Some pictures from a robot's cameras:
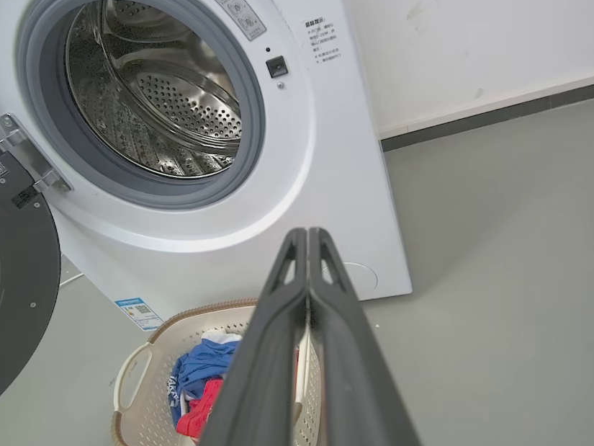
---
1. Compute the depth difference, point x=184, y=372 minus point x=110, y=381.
-18.5 cm
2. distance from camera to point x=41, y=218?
54.5 cm
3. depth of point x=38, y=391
85.3 cm
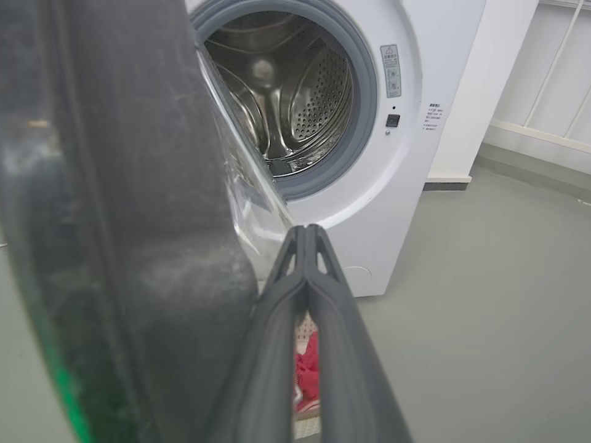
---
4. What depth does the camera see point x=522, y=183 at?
147.0 cm
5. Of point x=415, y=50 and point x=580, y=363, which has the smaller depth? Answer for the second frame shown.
point x=415, y=50
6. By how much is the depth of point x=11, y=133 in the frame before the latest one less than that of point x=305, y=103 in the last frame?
35.9 cm
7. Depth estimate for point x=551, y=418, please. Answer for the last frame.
56.5 cm
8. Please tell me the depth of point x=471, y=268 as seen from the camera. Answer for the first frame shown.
69.3 cm
